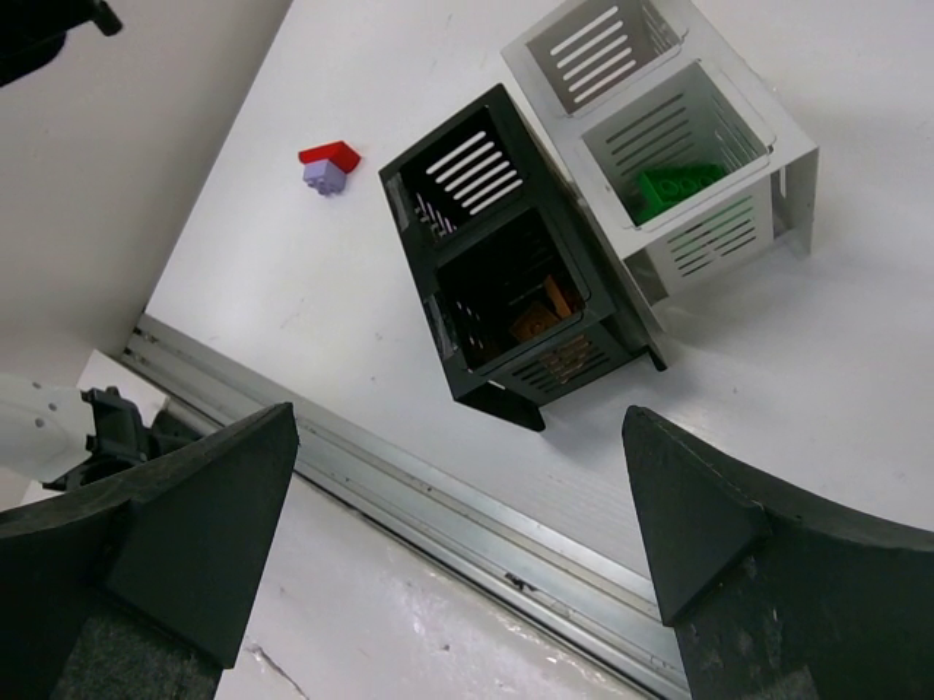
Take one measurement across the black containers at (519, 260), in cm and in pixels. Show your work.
Physical size ≈ 11.0 cm
Opposite edges: (424, 312), (586, 224)
Apparent size = √((586 - 424)² + (312 - 224)²) = 184 px
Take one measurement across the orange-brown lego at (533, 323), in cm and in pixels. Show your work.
Physical size ≈ 3.1 cm
Opposite edges: (518, 339), (548, 309)
Apparent size = √((548 - 518)² + (339 - 309)²) = 42 px
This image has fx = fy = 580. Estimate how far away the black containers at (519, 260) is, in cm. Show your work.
Depth = focal length · physical size / apparent size = 580 · 11.0 / 184 = 34.7 cm
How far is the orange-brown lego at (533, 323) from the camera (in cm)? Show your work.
Depth = focal length · physical size / apparent size = 580 · 3.1 / 42 = 42.8 cm
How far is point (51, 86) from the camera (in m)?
0.647
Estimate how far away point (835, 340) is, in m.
0.358
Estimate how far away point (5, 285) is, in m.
0.662
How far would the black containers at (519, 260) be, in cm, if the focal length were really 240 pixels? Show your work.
Depth = focal length · physical size / apparent size = 240 · 11.0 / 184 = 14.3 cm
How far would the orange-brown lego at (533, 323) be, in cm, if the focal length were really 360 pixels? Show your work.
Depth = focal length · physical size / apparent size = 360 · 3.1 / 42 = 26.6 cm
